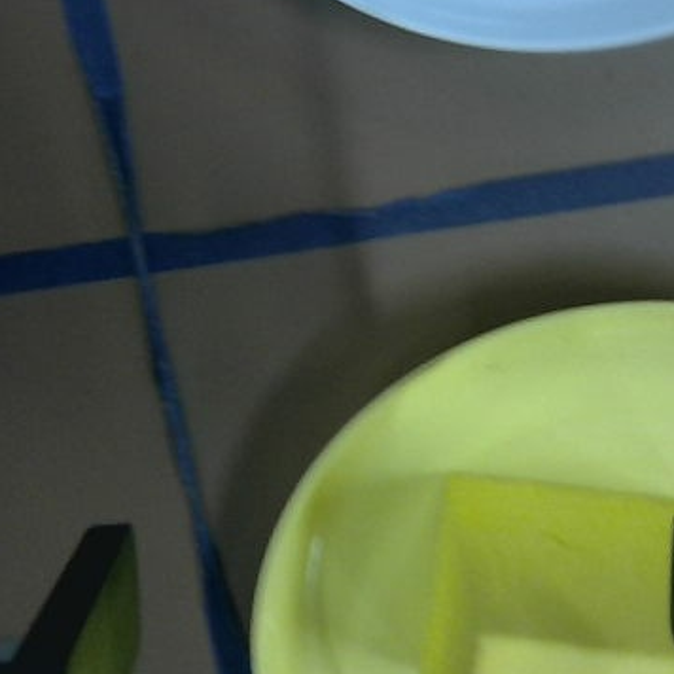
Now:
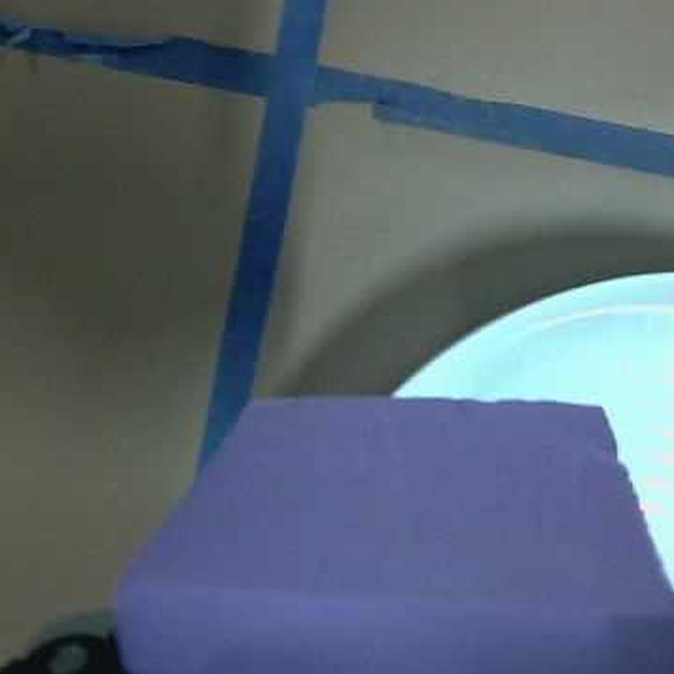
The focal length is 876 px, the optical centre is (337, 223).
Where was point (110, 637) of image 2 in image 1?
on the gripper
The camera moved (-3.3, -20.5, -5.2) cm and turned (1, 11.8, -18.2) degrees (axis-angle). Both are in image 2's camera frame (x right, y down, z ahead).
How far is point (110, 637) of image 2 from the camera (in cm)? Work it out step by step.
In image 1: it moves with the camera, so can't triangulate
Estimated depth ~ 10.9 cm
